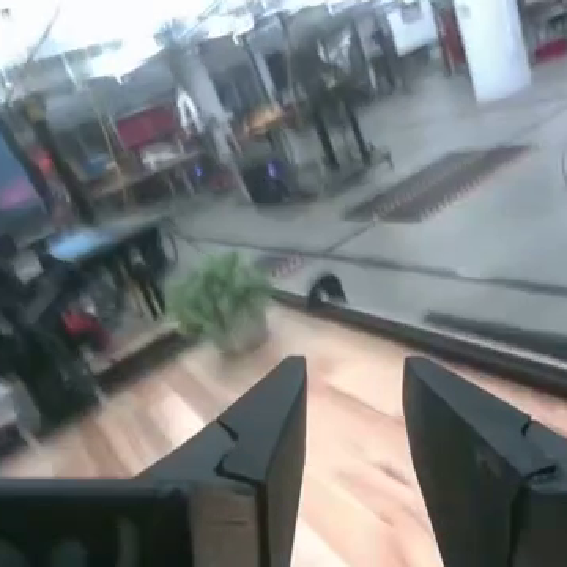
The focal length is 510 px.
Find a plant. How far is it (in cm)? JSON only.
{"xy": [221, 293], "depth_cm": 68.7}
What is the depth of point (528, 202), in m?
3.13
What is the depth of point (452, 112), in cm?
498.2
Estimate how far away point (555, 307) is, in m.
2.14
